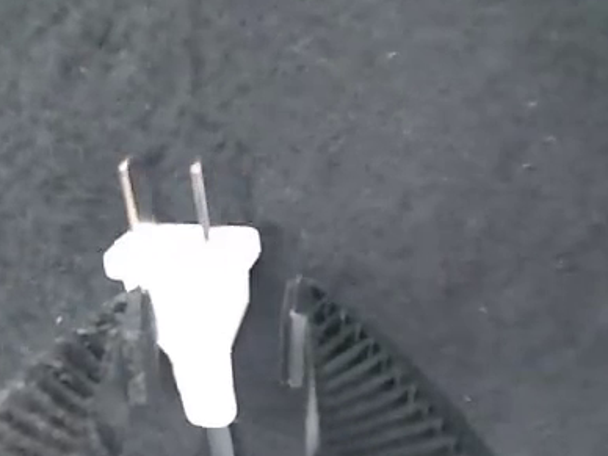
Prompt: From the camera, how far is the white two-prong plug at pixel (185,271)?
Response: 4.5 inches

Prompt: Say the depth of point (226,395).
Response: 4.8 inches

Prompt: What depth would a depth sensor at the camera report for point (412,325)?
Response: 5.2 inches

